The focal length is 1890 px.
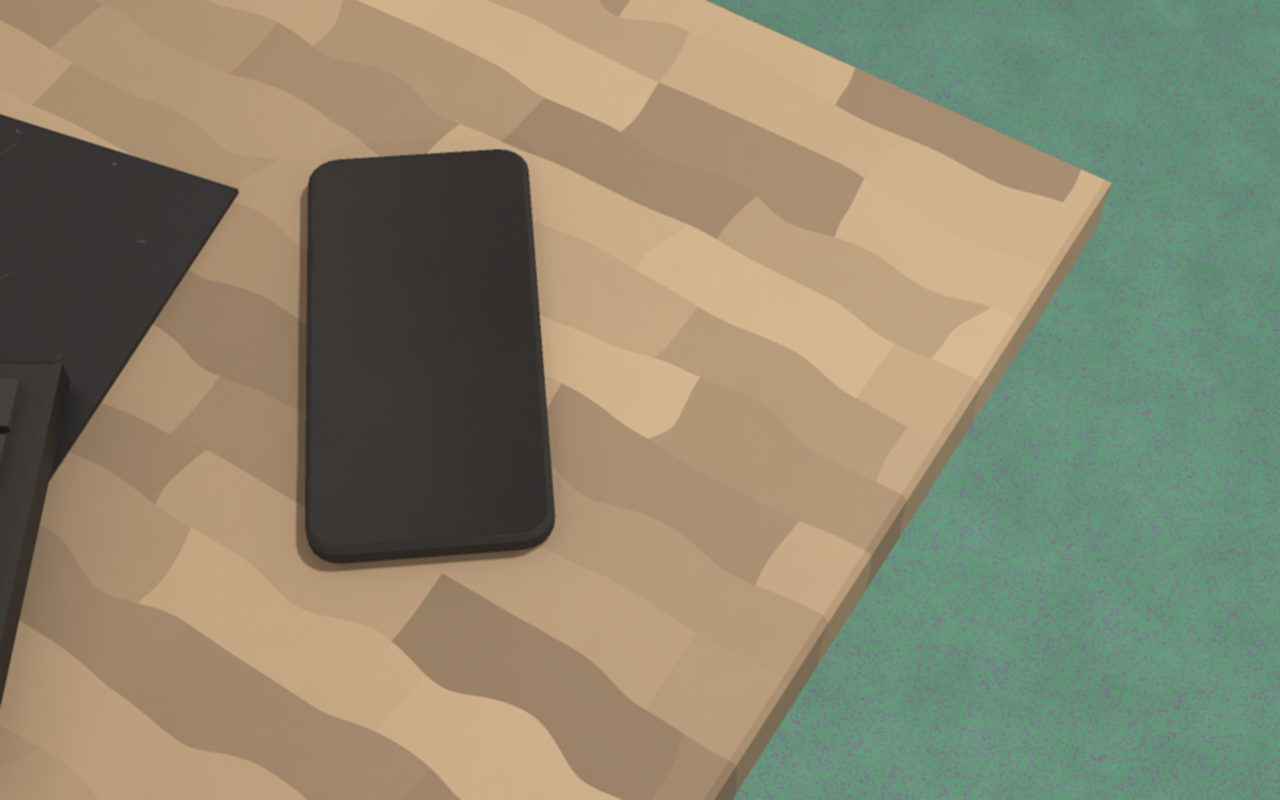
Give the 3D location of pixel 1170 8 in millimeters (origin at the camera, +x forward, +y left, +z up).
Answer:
(1864, -523, 386)

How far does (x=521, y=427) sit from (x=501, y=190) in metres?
0.090

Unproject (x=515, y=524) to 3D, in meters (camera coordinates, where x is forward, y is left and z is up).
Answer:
(0.531, 0.035, -0.035)

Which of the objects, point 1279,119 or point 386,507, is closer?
point 386,507

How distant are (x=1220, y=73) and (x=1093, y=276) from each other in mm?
291

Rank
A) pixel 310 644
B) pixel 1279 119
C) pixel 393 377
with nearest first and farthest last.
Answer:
pixel 310 644 → pixel 393 377 → pixel 1279 119

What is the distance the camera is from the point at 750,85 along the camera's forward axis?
636 millimetres

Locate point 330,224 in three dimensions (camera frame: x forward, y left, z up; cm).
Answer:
(59.1, 9.7, 5.5)

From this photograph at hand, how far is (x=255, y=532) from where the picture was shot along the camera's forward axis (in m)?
0.538

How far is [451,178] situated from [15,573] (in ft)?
0.601

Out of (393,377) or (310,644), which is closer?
(310,644)

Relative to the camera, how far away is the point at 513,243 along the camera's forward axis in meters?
0.587

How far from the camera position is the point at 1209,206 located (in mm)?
1724

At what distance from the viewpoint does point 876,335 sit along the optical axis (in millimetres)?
578

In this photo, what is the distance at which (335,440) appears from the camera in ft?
1.792

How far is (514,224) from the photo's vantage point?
0.591 m

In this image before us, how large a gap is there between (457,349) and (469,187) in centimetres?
6.3

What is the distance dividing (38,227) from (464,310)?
0.142 m

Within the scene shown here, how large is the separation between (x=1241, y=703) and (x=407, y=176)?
3.435ft

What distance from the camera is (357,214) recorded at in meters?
0.593

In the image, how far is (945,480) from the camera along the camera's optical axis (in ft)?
5.114

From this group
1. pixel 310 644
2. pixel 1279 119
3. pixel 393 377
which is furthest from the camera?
pixel 1279 119
